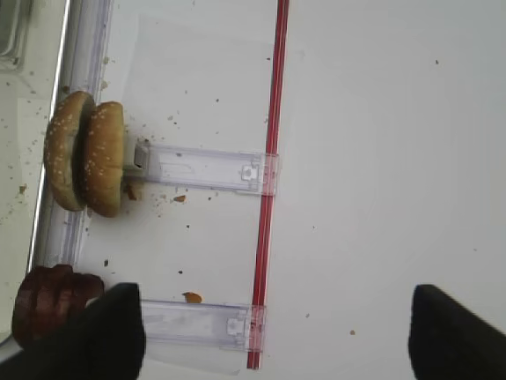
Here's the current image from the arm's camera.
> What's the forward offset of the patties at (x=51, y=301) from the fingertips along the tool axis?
15.9 centimetres.
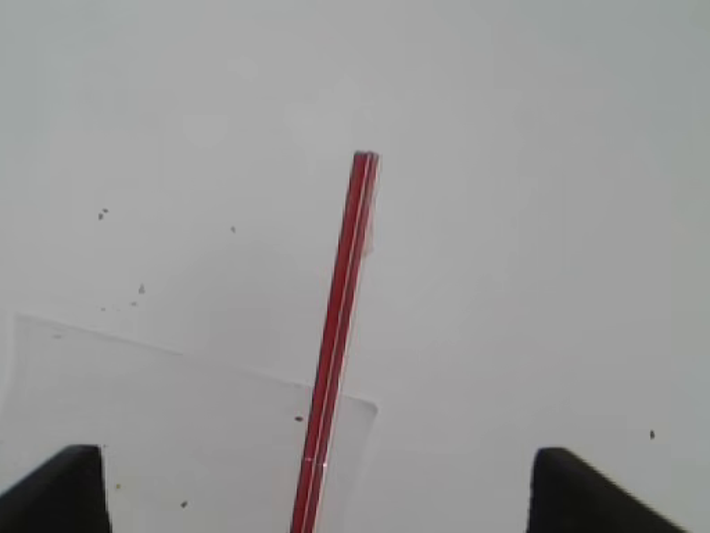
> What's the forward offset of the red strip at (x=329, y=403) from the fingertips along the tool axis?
16.4 centimetres.
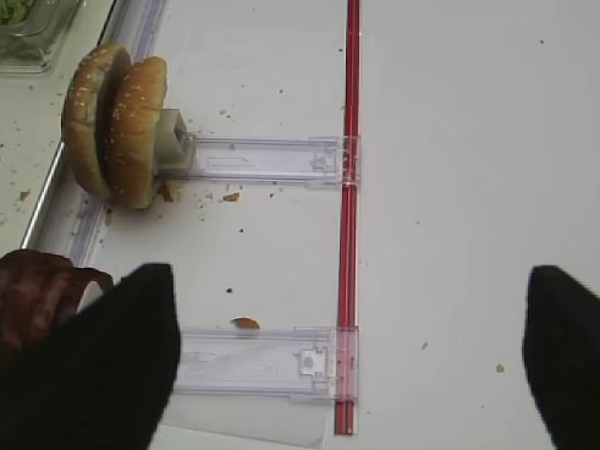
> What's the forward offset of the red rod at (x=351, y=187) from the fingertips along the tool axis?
26.1 centimetres.
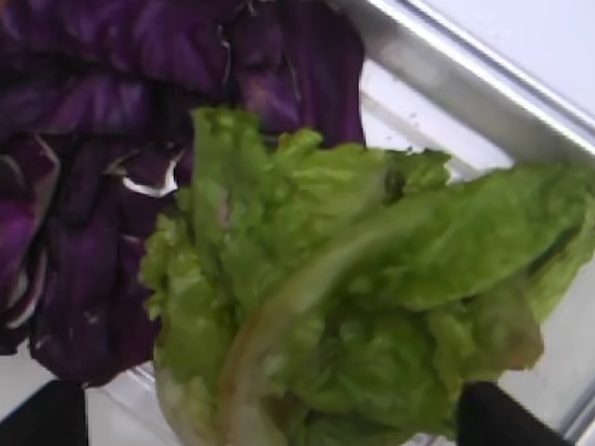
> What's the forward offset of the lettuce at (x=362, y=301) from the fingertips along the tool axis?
5.0 centimetres.
